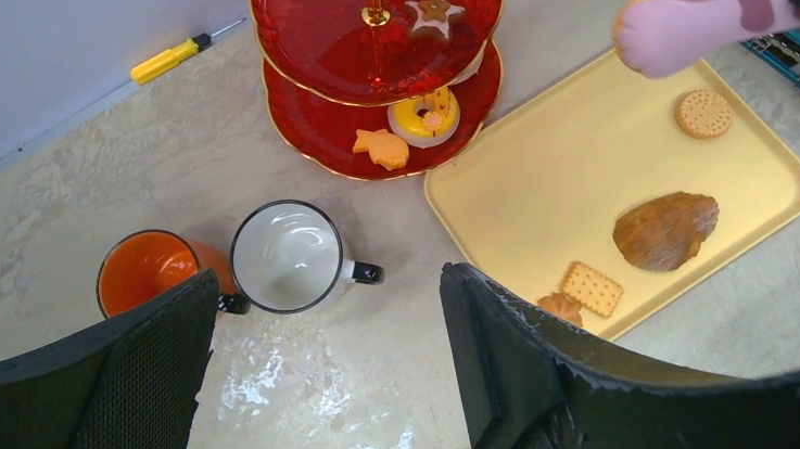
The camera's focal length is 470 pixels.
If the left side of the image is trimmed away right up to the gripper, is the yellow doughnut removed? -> no
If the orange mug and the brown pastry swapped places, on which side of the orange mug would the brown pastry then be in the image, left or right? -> left
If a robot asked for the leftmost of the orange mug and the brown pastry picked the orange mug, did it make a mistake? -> no
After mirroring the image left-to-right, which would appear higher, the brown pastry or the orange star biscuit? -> the orange star biscuit
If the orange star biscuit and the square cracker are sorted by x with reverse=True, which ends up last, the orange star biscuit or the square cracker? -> the orange star biscuit
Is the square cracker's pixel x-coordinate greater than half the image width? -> yes
